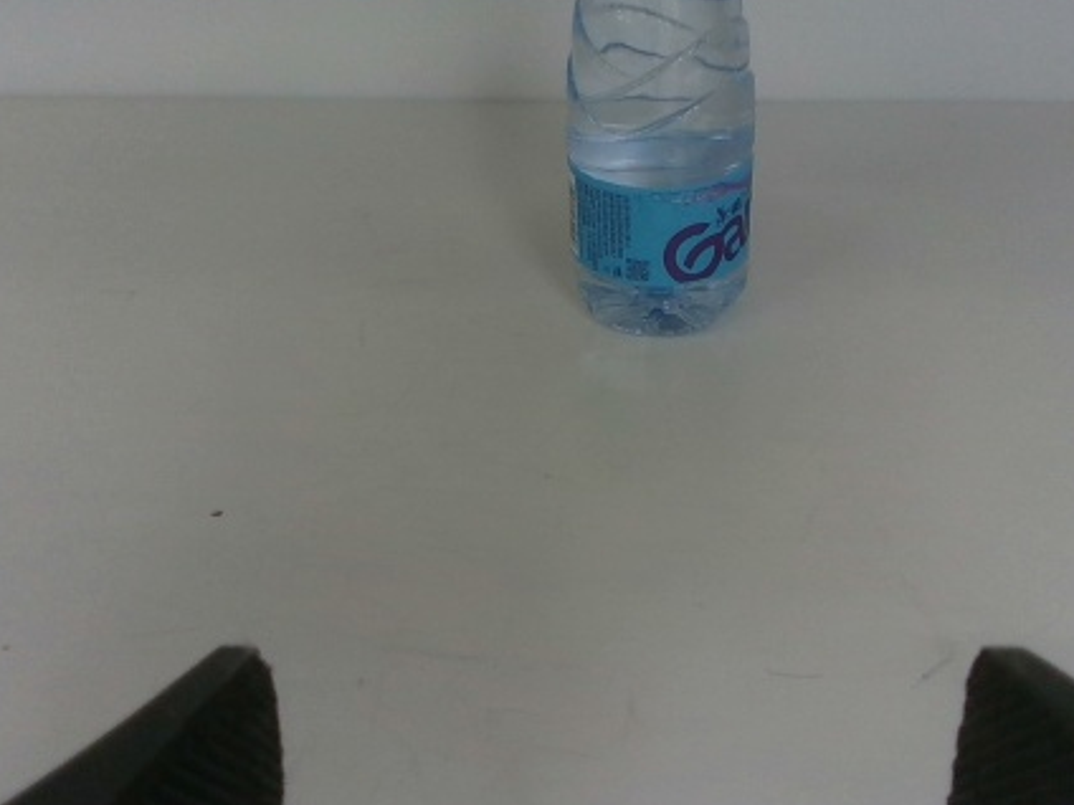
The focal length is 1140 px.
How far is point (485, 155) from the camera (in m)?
0.566
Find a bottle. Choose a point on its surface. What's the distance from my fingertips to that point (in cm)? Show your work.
Where the fingertips would meet: pixel (623, 720), depth ≈ 11.9 cm
Bottle: pixel (657, 74), depth ≈ 37.8 cm
Forward = object depth - fingertip depth = 37.8 - 11.9 = 25.9 cm
Right of the fingertips ≈ 2.5 cm
Down from the fingertips ≈ -14.4 cm
Total distance = √(forward² + right² + down²) = √(25.9² + 2.5² + (-14.4)²) = 29.7 cm
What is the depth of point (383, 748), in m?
0.282
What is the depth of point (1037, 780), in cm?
10.0
